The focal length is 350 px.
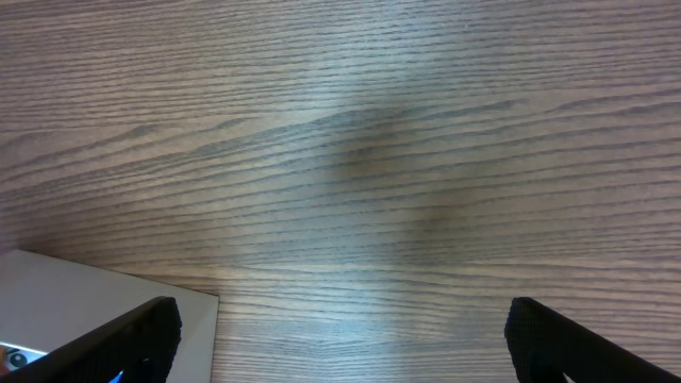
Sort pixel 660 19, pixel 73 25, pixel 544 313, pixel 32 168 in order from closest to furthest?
pixel 544 313
pixel 660 19
pixel 73 25
pixel 32 168

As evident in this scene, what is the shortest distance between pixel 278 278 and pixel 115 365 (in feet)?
0.721

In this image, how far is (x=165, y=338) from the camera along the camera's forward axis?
0.291 feet

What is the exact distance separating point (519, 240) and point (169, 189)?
27.3cm

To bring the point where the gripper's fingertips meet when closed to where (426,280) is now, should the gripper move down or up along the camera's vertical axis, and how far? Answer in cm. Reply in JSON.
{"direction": "down", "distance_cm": 3.6}

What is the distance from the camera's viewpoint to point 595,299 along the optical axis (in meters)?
0.262

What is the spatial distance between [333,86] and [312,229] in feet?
0.356

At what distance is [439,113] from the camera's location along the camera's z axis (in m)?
0.238

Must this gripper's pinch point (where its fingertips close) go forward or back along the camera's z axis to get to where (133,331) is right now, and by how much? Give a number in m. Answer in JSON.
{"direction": "back", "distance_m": 0.019}

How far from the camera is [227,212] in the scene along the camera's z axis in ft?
0.903

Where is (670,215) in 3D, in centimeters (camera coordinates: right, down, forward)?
(23.3, 1.8, 23.9)

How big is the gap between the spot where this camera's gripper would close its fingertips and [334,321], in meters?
0.211

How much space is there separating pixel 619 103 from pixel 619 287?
0.137m

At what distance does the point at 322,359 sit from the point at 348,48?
256 mm

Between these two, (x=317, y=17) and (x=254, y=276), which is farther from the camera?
(x=254, y=276)

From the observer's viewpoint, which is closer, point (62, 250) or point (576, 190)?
point (576, 190)

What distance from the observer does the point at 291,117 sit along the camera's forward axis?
9.83 inches

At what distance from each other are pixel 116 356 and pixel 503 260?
0.257 metres

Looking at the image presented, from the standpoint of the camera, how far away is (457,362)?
290 mm

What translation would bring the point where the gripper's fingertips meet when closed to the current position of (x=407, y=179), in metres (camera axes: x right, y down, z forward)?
(0.051, -0.043, 0.158)

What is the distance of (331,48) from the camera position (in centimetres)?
23.4

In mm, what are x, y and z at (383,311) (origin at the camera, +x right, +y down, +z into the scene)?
(38, 100, 284)

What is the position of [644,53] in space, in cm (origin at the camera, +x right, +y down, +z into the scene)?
(19.3, -8.6, 21.5)

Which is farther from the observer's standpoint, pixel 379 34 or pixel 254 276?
pixel 254 276

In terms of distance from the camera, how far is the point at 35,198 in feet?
0.954

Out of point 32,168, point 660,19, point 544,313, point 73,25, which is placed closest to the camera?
point 544,313

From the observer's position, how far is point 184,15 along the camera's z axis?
23.8cm
